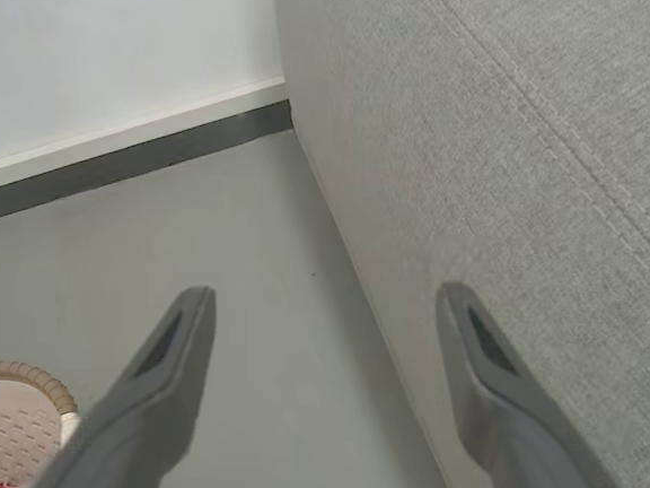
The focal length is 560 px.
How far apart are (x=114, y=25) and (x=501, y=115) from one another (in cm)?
45.6

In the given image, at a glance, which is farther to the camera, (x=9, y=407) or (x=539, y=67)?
(x=9, y=407)

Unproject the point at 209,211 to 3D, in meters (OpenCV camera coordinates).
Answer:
(-0.124, -0.034, 0.607)

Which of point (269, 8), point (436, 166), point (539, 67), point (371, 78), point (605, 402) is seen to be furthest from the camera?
point (269, 8)

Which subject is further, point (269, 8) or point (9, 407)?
point (269, 8)

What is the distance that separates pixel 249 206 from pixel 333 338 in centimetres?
18.9

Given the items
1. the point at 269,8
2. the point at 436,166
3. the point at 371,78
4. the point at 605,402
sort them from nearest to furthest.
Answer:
the point at 605,402
the point at 436,166
the point at 371,78
the point at 269,8

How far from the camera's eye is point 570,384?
0.16m

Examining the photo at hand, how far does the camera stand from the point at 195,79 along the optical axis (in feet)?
1.96

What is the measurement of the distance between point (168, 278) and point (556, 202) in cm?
45.0

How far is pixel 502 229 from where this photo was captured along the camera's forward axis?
0.625 ft

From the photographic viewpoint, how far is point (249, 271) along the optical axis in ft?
1.81

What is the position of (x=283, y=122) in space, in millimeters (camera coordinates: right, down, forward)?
(-47, -138, 652)

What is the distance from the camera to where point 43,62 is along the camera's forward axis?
54.2 centimetres

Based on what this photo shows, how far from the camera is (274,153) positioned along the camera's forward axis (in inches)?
25.52

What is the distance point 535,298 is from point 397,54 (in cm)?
13.3

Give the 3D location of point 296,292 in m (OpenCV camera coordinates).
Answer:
(-0.027, 0.046, 0.529)

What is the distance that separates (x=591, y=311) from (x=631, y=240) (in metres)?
0.02

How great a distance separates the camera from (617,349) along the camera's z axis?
5.89 inches

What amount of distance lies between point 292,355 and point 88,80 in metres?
0.34

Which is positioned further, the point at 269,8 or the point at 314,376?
the point at 269,8

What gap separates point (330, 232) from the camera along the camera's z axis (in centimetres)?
56.5

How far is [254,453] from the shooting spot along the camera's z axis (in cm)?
43.6
